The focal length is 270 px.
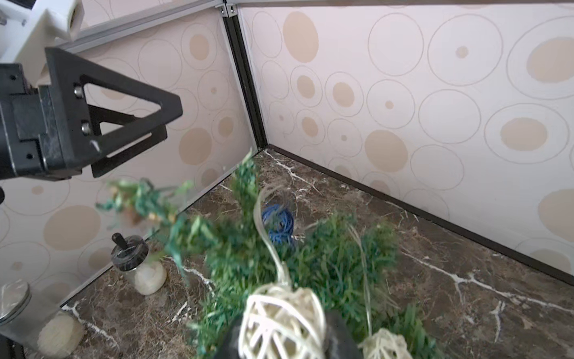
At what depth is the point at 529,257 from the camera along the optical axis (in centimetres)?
52.0

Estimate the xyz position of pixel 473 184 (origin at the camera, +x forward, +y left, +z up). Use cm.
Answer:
(53.5, -36.8, -0.9)

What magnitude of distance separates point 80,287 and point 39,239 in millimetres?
163

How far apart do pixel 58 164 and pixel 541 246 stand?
711mm

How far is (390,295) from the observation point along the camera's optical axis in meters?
0.49

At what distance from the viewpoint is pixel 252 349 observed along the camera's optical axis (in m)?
0.07

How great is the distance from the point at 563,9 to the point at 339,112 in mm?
395

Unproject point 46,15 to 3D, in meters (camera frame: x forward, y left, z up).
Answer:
(0.194, 0.176, 0.112)

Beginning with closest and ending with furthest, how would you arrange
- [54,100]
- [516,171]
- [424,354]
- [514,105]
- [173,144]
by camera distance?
[54,100], [424,354], [514,105], [516,171], [173,144]

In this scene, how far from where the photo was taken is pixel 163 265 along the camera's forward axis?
61.8 cm

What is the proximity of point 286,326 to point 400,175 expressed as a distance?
2.061 feet

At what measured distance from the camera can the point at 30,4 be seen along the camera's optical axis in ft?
0.62

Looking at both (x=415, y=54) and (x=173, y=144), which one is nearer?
(x=415, y=54)

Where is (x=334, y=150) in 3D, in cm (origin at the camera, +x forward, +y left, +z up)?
(74.5, -13.0, 7.6)

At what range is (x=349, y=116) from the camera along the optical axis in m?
0.65

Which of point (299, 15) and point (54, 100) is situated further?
point (299, 15)

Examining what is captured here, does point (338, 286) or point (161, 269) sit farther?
point (161, 269)

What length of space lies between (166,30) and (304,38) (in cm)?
32.2

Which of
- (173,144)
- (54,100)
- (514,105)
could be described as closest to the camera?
(54,100)

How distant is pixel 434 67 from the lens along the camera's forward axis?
0.47 meters

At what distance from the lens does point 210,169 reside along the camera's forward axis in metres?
0.84

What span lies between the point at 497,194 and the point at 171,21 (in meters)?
0.77

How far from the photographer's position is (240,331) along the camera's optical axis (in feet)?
0.27
